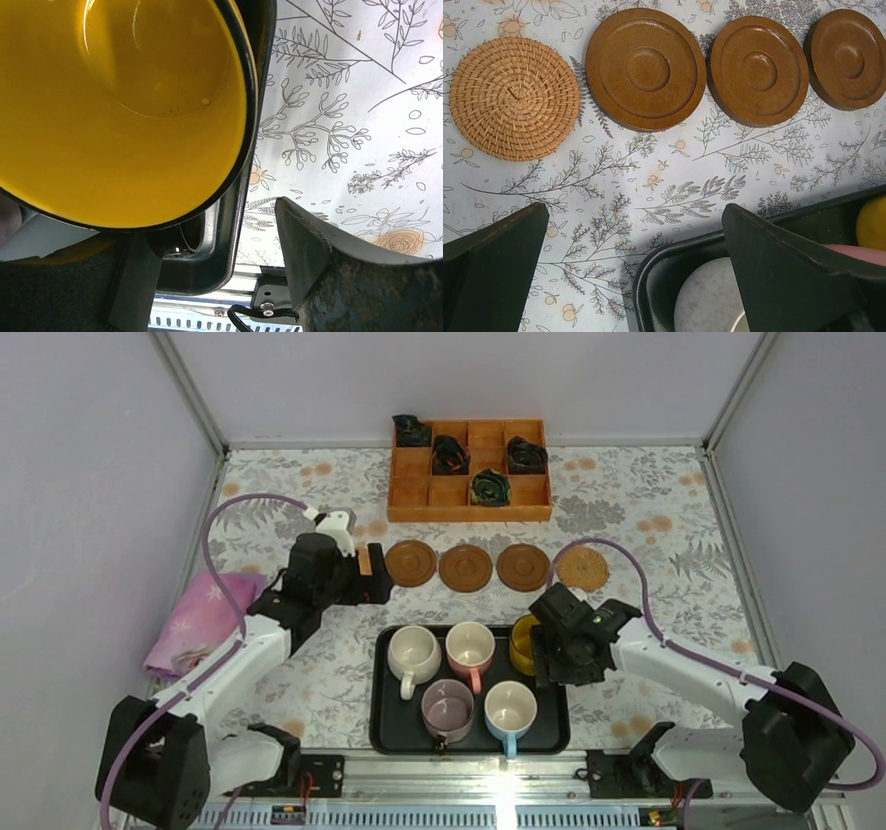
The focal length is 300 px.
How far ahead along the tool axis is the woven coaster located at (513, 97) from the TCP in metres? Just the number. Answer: 0.115
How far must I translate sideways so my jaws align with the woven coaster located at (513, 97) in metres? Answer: left: 0.097
